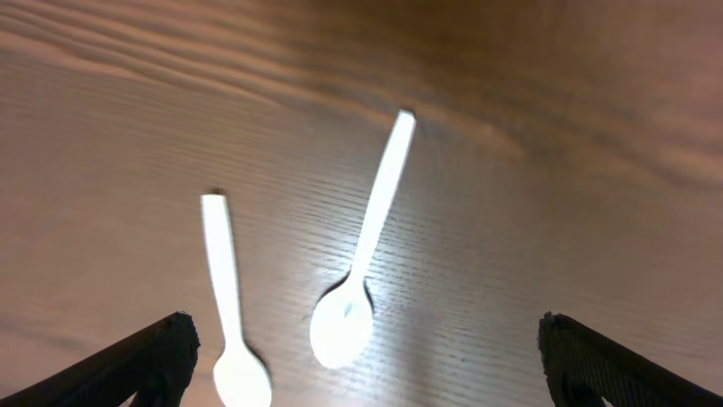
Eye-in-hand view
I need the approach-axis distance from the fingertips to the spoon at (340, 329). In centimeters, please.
~10.0 centimetres.
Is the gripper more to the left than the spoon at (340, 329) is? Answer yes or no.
No.
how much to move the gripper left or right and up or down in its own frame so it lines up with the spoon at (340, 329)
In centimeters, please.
Left 1.4 centimetres, then down 9.8 centimetres.
